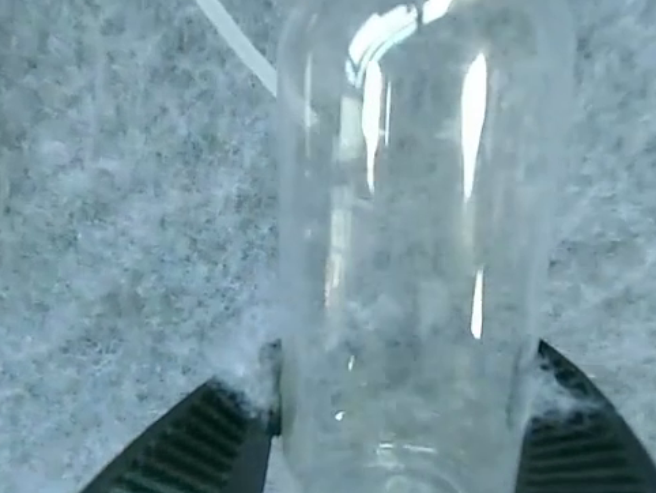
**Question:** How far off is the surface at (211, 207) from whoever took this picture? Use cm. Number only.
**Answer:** 13.0

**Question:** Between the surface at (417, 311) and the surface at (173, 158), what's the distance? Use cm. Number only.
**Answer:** 5.8

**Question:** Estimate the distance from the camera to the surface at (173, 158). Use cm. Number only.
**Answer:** 12.7

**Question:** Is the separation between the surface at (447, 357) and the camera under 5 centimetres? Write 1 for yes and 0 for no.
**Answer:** 0

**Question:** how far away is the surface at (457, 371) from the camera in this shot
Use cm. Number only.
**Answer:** 12.0

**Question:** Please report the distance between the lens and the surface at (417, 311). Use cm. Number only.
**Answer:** 12.0

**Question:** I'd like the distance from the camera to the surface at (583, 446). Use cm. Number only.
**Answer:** 9.1

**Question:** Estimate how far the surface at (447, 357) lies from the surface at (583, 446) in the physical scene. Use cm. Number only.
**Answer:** 3.3

